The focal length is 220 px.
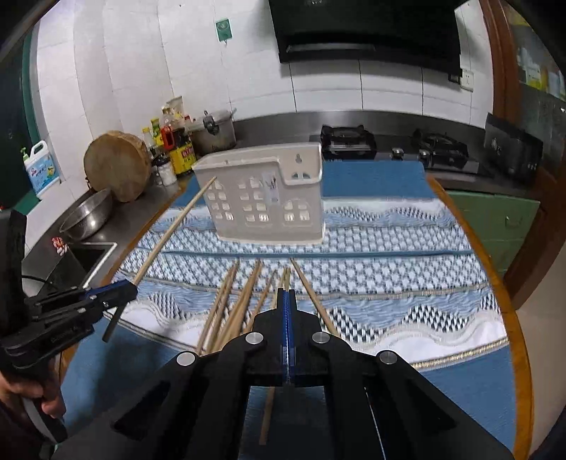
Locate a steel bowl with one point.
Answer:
(86,216)

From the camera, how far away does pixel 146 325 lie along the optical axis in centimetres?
26.7

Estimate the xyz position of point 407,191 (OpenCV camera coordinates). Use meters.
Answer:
(0.281, -0.111, 0.424)

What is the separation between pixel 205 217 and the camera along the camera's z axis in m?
0.46

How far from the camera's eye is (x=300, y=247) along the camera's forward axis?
342mm

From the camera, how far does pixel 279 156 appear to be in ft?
1.05

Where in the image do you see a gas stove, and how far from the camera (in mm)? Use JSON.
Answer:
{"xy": [347, 142], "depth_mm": 725}

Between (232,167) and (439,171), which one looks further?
(439,171)

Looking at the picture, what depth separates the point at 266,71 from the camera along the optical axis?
81.1cm

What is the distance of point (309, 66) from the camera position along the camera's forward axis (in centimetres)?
76.9

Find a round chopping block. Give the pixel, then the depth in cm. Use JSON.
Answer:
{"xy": [116, 166], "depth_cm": 61.0}

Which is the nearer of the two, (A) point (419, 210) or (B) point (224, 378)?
(B) point (224, 378)

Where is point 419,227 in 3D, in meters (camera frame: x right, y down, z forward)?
(0.240, -0.023, 0.329)

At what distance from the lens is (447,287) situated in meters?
0.24

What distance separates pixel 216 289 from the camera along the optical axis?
1.007 ft

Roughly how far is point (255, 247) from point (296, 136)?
80.7 cm

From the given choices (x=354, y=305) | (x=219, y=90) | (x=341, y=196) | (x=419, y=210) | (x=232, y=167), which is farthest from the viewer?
(x=219, y=90)

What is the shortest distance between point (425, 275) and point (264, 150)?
1.000 ft

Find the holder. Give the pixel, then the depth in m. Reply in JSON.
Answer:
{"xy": [261, 197], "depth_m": 0.308}

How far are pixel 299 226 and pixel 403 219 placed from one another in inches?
7.80

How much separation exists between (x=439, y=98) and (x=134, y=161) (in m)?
1.39
